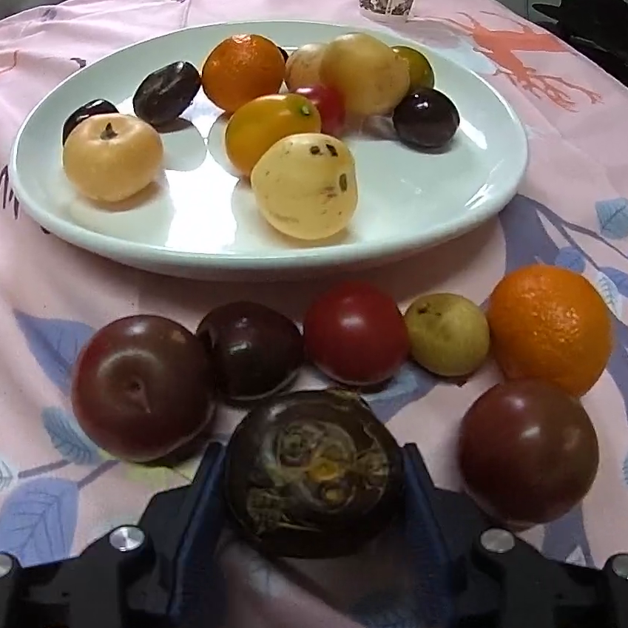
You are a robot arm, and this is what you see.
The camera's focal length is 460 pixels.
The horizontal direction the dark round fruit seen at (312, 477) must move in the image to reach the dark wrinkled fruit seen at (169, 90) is left.
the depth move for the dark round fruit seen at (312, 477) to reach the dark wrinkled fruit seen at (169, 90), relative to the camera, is farther
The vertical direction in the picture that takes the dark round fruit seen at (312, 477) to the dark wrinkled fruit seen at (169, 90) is up.
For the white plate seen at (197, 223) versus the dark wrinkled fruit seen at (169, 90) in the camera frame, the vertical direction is down.
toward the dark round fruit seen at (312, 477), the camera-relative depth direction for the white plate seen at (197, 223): closer
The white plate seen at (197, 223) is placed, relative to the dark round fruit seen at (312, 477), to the left in this shot.
